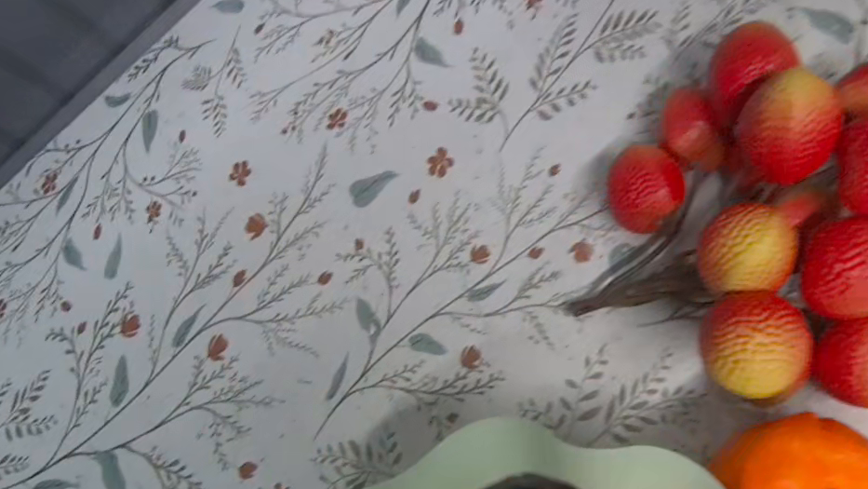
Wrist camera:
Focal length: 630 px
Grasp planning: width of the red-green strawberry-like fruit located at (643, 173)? Something like 3.4 centimeters.
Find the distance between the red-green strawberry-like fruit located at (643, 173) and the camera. I'd say 28.5 centimeters.
